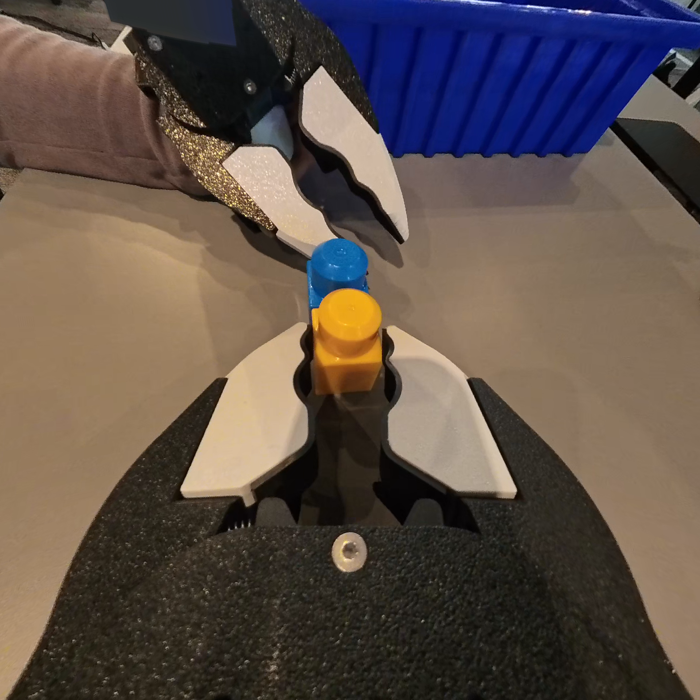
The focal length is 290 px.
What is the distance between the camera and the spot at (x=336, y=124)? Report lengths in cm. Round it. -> 15 cm
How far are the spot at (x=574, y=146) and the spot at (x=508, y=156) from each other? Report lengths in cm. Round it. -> 7 cm
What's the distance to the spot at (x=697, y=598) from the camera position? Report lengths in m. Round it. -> 0.13 m
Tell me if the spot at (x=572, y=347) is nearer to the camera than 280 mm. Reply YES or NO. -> YES
